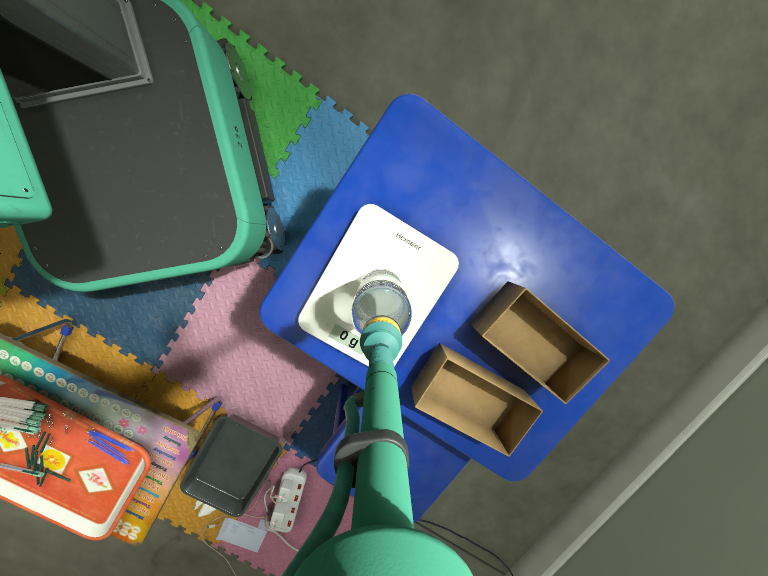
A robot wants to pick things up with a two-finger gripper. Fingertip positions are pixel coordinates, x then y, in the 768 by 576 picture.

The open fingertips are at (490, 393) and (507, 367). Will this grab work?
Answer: Yes

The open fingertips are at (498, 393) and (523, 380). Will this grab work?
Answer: Yes

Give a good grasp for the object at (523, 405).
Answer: [[489, 393], [505, 366]]

